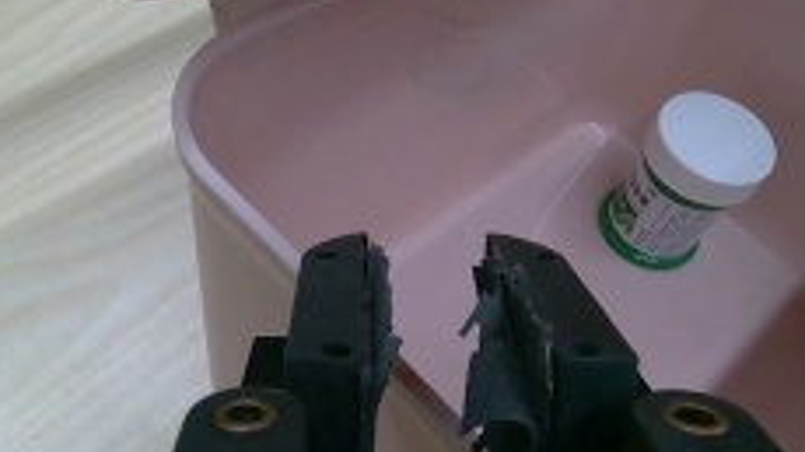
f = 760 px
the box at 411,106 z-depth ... 211 mm.
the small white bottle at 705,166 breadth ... 33 mm.
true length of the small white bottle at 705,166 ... 65 mm.
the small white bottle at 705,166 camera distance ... 240 mm.
